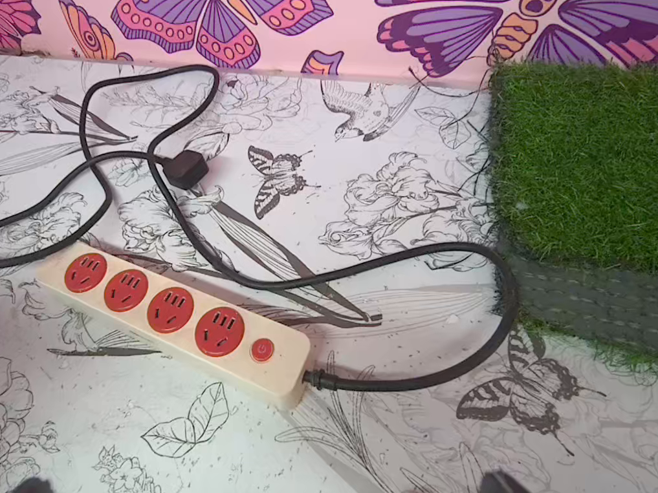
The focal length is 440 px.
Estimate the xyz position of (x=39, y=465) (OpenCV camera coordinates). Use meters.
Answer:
(-0.208, 0.147, 0.283)

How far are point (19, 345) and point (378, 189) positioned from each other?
1.135ft

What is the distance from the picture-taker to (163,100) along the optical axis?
1.713ft

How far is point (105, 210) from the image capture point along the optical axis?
0.401 m

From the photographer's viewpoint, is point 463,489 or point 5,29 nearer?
point 463,489

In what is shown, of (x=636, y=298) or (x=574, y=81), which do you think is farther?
(x=574, y=81)

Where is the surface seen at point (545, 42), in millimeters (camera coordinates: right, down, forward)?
(214, -193, 488)

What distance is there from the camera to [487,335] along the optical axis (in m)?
0.338

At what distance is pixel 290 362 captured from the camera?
0.295 metres

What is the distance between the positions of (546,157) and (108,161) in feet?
1.423

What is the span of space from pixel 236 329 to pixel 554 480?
216 millimetres

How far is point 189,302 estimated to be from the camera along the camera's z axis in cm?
32.2

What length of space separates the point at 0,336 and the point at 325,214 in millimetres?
306

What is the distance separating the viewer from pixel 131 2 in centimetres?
54.6

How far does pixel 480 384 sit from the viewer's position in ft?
1.040

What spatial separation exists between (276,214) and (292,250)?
4.4cm

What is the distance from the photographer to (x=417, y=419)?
11.96 inches

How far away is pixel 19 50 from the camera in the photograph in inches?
25.52

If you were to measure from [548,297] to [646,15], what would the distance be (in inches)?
11.46

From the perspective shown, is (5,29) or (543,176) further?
(5,29)

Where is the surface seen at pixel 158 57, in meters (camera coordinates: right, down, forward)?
(-0.245, -0.252, 0.597)

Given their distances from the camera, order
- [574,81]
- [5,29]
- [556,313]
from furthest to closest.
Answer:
[5,29] > [574,81] > [556,313]

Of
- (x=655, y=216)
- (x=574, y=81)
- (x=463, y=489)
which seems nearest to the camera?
(x=463, y=489)
